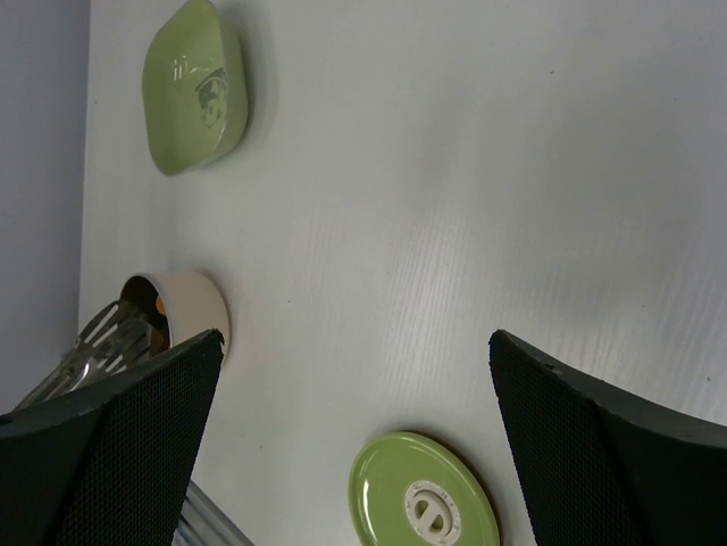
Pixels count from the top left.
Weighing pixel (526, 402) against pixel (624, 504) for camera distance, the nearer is pixel (624, 504).
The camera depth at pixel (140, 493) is 99 millimetres.
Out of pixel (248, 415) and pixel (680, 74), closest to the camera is pixel (680, 74).
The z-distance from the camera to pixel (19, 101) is 631 millimetres.
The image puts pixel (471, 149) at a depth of 271 millimetres.
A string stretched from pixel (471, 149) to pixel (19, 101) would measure 687 millimetres.
